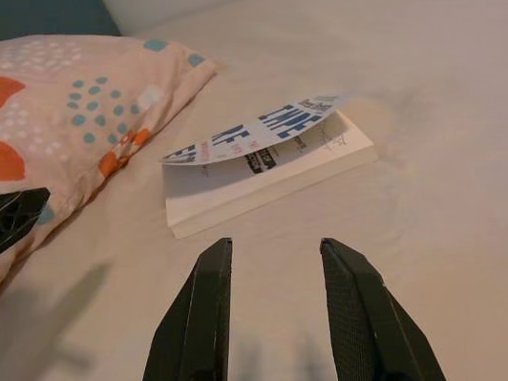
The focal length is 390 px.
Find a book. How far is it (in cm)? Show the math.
Location: (211, 193)
Edge pixels: (166, 200), (353, 123)
Span in pixels = sqrt((353 - 166)**2 + (200 - 123)**2) = 202 px
True span ~ 19.2 cm
Depth = focal length * true span / span in pixels = 390 * 19.2 / 202 = 37.1 cm
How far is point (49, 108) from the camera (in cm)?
43.4
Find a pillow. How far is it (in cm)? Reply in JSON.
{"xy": [52, 112], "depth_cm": 43.3}
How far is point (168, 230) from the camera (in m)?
0.349
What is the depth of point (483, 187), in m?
0.262
